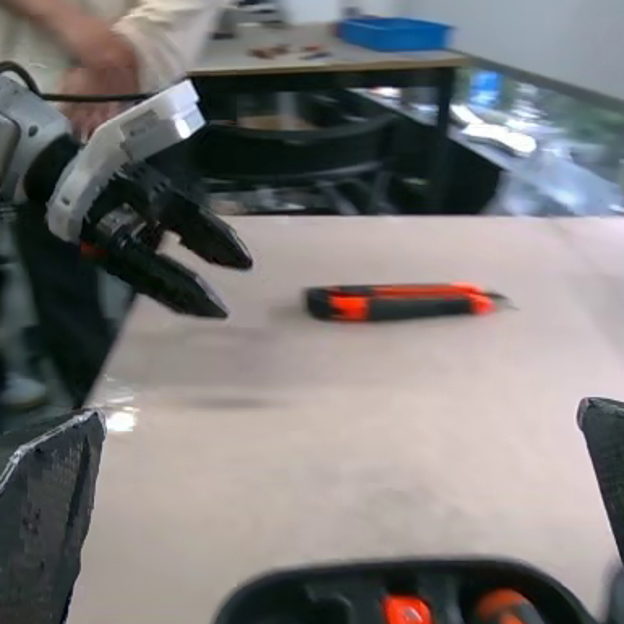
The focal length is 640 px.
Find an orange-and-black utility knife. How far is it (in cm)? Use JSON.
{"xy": [391, 300], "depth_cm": 45.3}
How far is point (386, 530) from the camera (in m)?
0.295
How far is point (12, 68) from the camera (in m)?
0.365
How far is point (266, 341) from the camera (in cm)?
43.9
